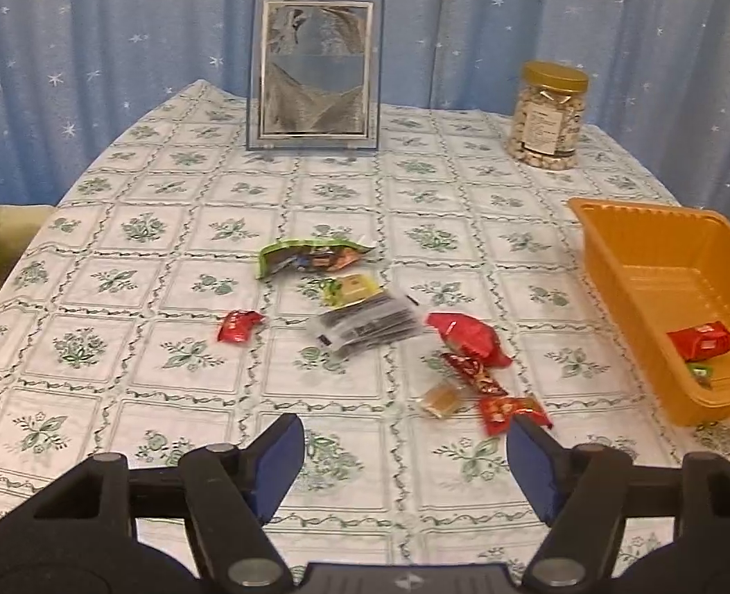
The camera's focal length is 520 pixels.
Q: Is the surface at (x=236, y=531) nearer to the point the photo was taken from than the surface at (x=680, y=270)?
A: yes
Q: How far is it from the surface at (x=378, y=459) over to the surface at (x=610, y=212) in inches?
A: The vector from the surface at (x=378, y=459) to the surface at (x=610, y=212) has a length of 13.7 inches.
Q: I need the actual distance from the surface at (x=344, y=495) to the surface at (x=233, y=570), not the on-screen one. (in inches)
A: The surface at (x=344, y=495) and the surface at (x=233, y=570) are 9.8 inches apart.
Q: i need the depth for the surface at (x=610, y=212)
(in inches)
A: Measured from the camera, the surface at (x=610, y=212) is 19.0 inches away.
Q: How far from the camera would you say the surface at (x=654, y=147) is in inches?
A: The z-distance from the camera to the surface at (x=654, y=147) is 39.7 inches.
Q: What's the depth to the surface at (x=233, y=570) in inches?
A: The z-distance from the camera to the surface at (x=233, y=570) is 2.4 inches.
